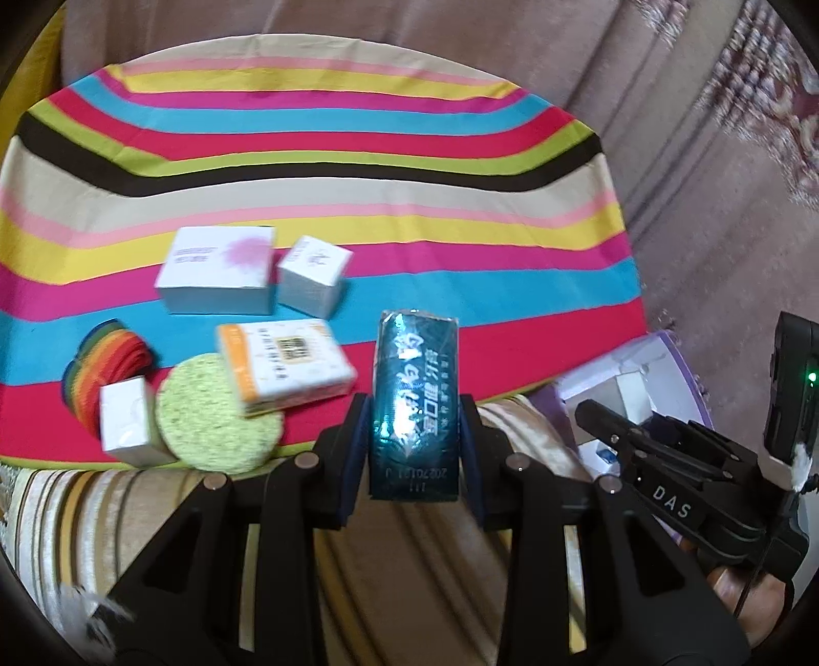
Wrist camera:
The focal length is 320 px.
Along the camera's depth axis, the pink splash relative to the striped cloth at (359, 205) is closer.
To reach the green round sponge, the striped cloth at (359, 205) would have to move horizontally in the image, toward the left.
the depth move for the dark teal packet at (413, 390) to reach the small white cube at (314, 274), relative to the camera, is farther
